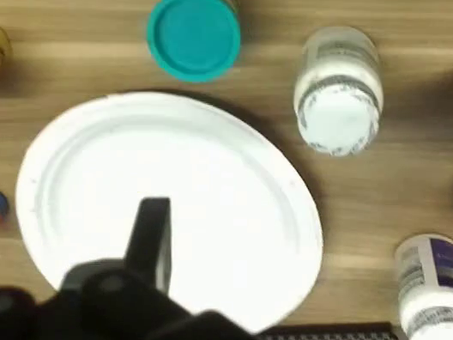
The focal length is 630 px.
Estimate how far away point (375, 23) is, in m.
0.366
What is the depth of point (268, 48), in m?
0.383
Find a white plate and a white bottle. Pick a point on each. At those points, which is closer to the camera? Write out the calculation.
White plate: pixel (137, 145), depth ≈ 43.0 cm
White bottle: pixel (340, 88), depth ≈ 29.9 cm
Depths: 29.9 < 43.0
Closer to the camera: white bottle
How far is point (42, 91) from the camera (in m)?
0.423
